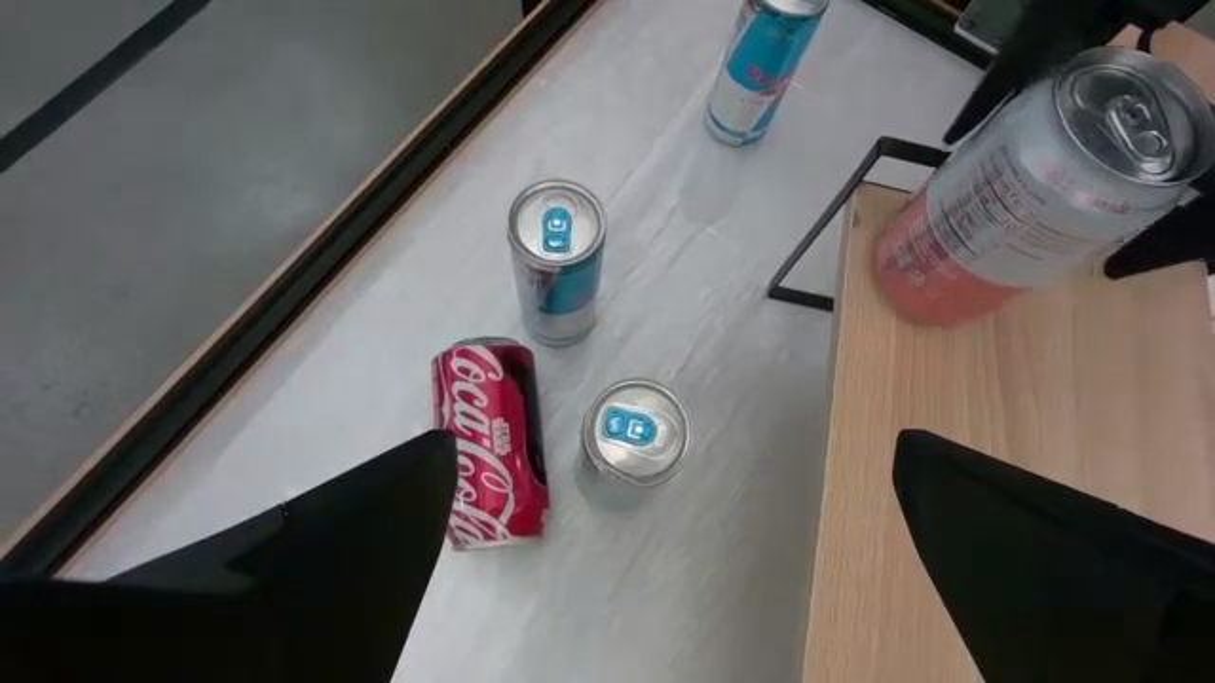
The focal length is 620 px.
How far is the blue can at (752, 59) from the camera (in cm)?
44.3
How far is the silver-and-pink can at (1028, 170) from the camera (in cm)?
22.9
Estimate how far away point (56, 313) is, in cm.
127.1
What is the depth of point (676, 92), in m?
0.518
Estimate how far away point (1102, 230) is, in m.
0.209
